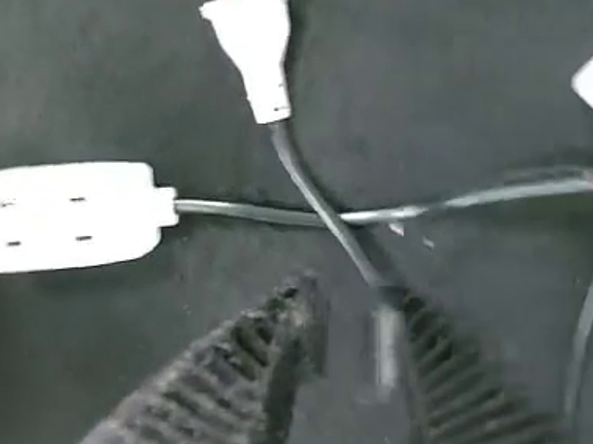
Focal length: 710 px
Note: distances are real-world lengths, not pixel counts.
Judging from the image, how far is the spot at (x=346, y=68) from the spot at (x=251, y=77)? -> 3.0 cm.
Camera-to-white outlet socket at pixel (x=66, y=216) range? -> 22.8 cm.
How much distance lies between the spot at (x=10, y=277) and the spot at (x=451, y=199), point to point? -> 14.8 cm.
